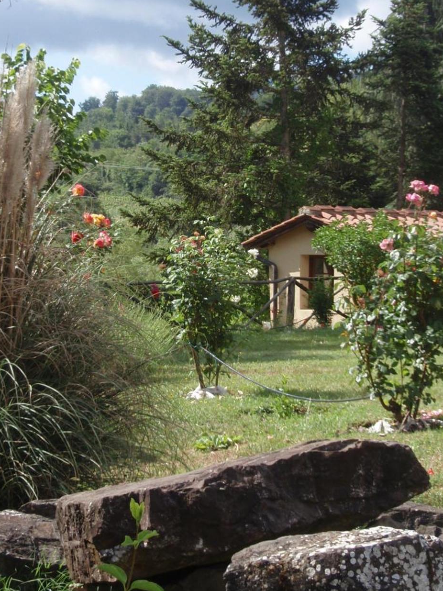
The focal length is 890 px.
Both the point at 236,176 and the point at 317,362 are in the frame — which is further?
the point at 236,176

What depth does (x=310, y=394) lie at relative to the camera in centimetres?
1008

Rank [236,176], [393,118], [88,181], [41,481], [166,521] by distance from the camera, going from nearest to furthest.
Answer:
[166,521] < [41,481] < [88,181] < [236,176] < [393,118]

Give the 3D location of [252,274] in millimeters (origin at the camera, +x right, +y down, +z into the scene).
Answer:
(433, -295, 12306)

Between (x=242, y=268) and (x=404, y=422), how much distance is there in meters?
3.85

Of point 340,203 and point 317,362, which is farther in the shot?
point 340,203

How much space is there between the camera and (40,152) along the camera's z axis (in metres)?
4.50

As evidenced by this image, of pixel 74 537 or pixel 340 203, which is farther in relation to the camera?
pixel 340 203

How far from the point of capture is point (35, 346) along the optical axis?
4.44 m

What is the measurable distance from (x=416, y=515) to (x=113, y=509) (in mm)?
1407

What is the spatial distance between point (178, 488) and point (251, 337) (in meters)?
13.5

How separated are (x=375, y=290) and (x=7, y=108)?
4.47 meters

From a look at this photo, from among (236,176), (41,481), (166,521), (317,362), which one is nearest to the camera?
(166,521)

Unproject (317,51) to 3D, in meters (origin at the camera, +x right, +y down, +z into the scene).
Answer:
(3.06, -7.75, 27.80)

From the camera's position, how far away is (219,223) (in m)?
27.0

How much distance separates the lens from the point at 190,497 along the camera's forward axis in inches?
130

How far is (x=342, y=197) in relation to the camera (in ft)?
98.9

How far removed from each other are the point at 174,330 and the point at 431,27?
2735cm

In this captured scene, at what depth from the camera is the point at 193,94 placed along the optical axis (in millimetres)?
34243

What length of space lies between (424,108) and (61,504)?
98.2 feet

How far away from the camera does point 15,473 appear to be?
4177 mm

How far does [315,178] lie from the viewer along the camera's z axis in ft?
98.0

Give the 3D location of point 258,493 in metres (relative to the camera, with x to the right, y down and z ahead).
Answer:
(0.14, 0.73, 3.36)
